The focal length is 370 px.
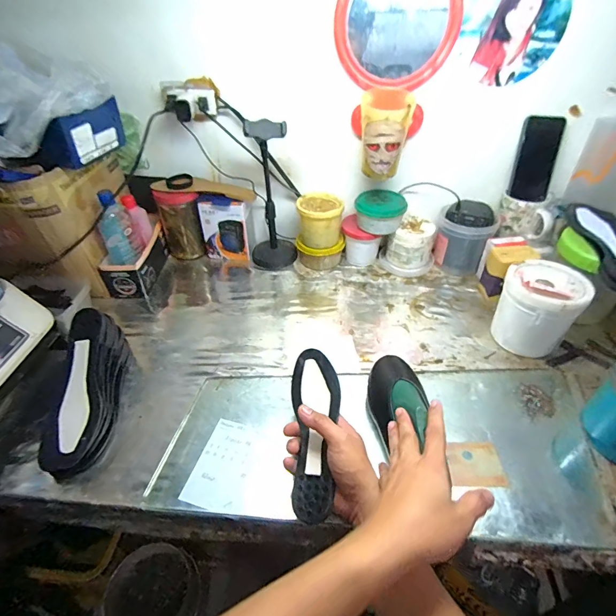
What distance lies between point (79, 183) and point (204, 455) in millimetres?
547

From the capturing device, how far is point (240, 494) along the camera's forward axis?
1.608 feet

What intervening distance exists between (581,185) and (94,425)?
3.267ft

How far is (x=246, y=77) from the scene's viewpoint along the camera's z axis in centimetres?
97.4

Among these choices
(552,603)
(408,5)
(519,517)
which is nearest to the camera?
(519,517)

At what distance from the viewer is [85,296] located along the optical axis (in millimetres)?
741

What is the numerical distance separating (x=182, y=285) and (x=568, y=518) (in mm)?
839

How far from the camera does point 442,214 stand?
0.834m

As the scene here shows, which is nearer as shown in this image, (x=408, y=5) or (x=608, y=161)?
(x=408, y=5)

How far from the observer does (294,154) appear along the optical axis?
115.3 cm

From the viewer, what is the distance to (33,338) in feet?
1.942

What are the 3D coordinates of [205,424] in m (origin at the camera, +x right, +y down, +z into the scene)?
(-0.159, 0.181, 0.567)

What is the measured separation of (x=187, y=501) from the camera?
0.484 meters

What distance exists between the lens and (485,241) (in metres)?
0.795

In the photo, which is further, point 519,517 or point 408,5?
point 408,5

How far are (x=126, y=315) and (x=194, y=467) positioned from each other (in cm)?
41.6

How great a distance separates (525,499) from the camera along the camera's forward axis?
1.571 ft

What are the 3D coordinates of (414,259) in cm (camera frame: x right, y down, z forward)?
(23.9, -10.9, 82.8)

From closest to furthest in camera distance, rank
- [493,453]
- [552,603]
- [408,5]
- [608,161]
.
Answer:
[493,453], [408,5], [608,161], [552,603]

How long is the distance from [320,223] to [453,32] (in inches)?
16.18

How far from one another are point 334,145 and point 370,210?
0.451m

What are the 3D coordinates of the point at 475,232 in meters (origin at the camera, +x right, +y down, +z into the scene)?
(0.358, -0.160, 0.783)

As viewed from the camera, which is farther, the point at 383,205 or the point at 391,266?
the point at 391,266
